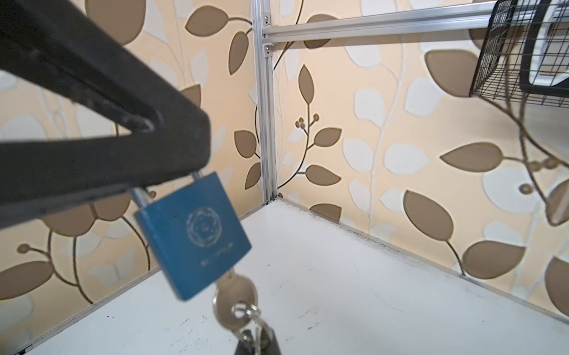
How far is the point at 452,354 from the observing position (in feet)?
1.321

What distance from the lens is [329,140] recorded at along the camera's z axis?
2.207 ft

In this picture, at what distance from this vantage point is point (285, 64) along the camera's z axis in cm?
68.8

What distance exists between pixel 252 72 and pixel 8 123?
51.3 centimetres

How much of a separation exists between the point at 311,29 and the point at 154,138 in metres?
0.612

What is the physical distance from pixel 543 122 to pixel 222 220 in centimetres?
53.6

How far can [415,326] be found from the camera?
17.42 inches

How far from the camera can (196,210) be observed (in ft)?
0.216

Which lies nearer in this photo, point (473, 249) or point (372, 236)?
point (473, 249)

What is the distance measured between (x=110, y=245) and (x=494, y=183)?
0.730m

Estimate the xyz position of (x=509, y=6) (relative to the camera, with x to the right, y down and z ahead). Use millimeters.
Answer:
(222, -159, 297)

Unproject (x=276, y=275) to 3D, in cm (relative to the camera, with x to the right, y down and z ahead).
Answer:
(-1.7, 18.9, 53.6)

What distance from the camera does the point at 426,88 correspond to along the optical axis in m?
0.510

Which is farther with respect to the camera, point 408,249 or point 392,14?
point 408,249

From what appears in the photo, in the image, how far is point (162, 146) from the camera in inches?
2.40

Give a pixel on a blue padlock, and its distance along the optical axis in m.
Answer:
[192,234], 0.064 m

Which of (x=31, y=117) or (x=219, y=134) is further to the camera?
(x=219, y=134)

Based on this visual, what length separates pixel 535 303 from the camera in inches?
19.75

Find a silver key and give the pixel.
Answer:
(236, 292)
